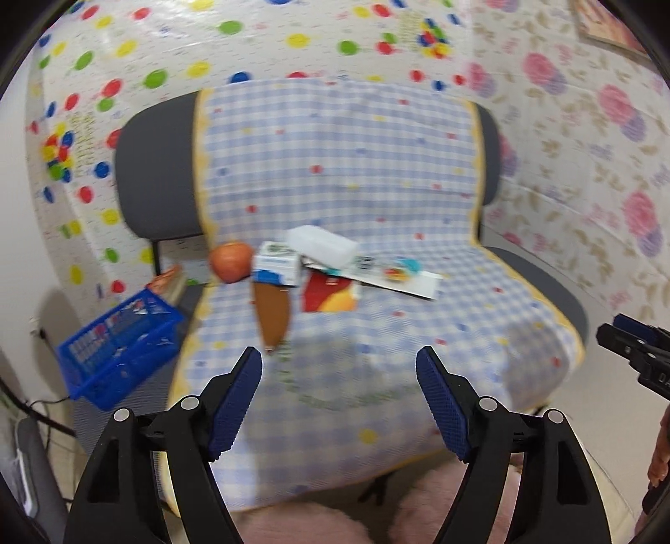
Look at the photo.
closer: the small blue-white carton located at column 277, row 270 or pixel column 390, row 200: The small blue-white carton located at column 277, row 270.
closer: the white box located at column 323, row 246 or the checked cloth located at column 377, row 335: The checked cloth.
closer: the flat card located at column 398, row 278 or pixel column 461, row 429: Pixel column 461, row 429.
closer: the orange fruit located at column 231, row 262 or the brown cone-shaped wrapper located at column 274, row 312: The brown cone-shaped wrapper.
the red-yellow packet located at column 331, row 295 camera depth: 34.3 cm.
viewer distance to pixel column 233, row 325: 32.6 cm.
